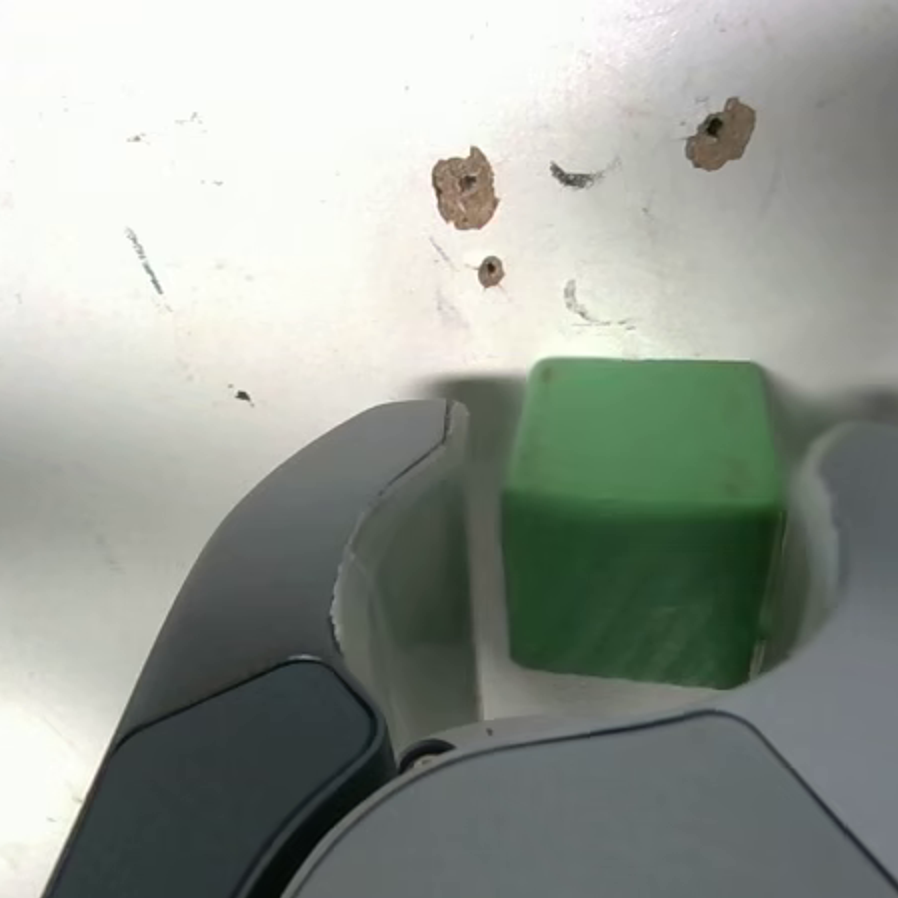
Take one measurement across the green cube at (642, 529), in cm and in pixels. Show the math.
True size: about 5.4 cm
Endpoints: (640, 681), (646, 361)
Size in pixels = sqrt((646 - 640)^2 + (681 - 361)^2) = 320 px
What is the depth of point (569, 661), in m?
0.12
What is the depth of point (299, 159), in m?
0.13
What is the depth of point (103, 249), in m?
0.15
